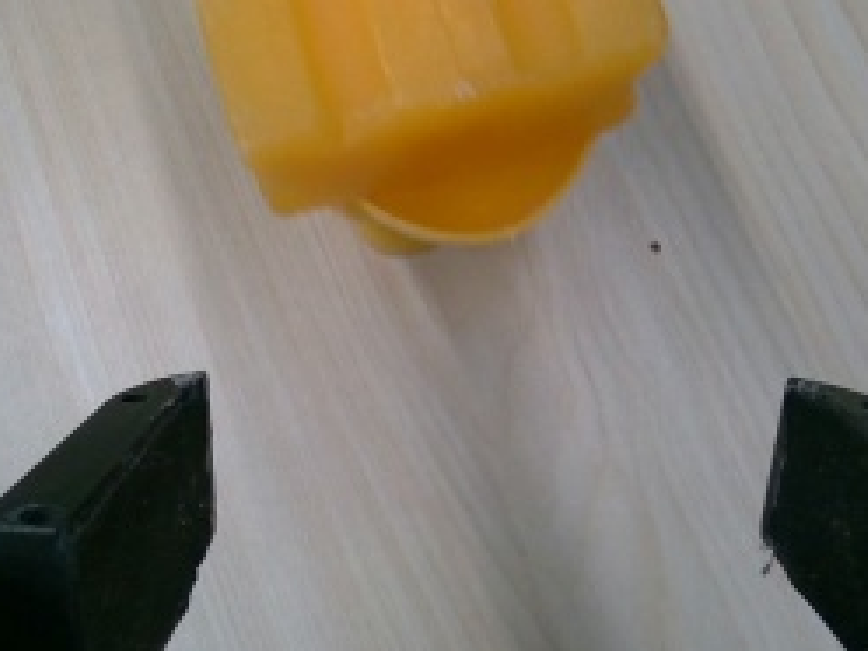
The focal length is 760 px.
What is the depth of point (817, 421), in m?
0.088
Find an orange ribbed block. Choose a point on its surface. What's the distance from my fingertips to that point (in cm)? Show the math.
Where the fingertips would meet: at (474, 418), depth ≈ 11.2 cm
Orange ribbed block: at (428, 61), depth ≈ 11.3 cm
Forward = object depth - fingertip depth = 11.3 - 11.2 = 0.1 cm
Right of the fingertips ≈ -0.7 cm
Down from the fingertips ≈ -5.3 cm
Straight-line distance = sqrt(forward^2 + right^2 + down^2) = sqrt(0.1^2 + (-0.7)^2 + (-5.3)^2) = 5.3 cm
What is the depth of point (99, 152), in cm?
20.5
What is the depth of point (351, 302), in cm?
19.5
